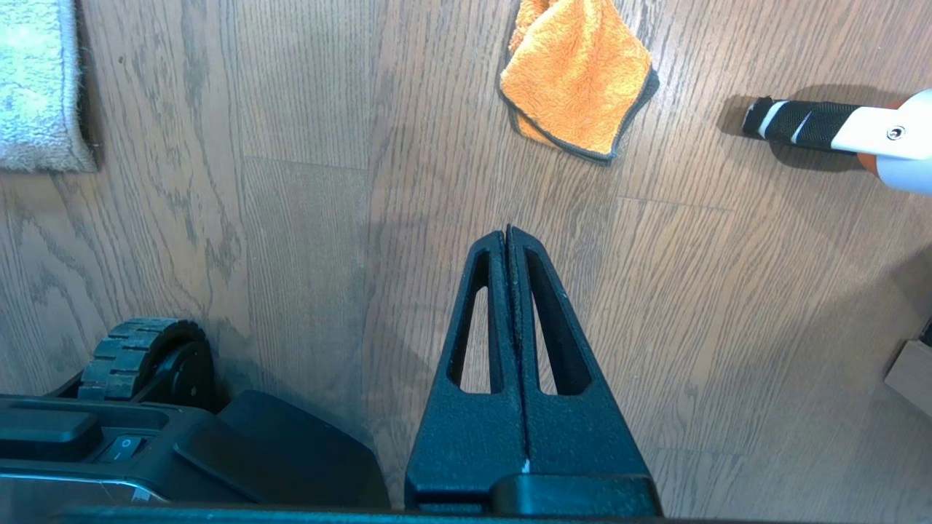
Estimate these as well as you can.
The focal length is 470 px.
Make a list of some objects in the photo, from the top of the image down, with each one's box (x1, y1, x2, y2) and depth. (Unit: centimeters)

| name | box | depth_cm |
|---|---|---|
| orange cloth | [500, 0, 655, 162] | 39.2 |
| gray towel | [0, 0, 96, 171] | 42.4 |

